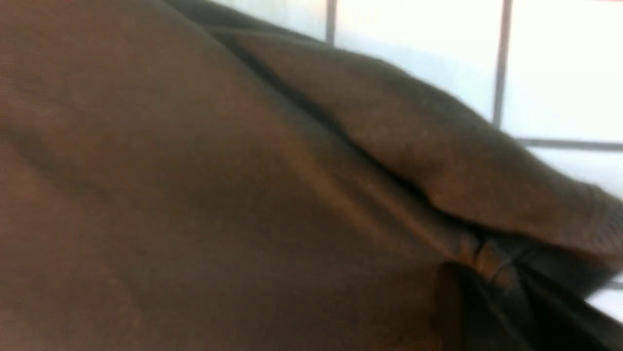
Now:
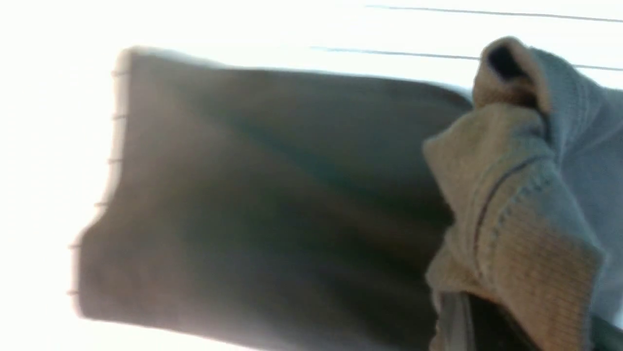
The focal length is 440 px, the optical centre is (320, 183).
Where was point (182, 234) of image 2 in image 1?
out of view
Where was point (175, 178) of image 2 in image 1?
out of view
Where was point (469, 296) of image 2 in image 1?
on the gripper
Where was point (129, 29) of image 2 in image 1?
out of view
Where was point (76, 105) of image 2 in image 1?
out of view
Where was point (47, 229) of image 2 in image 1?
out of view
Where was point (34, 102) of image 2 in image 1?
out of view
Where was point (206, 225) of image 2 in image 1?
out of view
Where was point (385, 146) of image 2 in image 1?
out of view
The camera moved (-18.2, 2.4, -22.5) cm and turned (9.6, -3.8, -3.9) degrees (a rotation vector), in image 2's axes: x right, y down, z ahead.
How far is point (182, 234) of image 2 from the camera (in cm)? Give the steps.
Match in image 1: out of view, so can't triangulate
Depth ~ 36.5 cm
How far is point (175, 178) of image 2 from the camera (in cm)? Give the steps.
Match in image 1: out of view, so can't triangulate
Depth ~ 37.7 cm
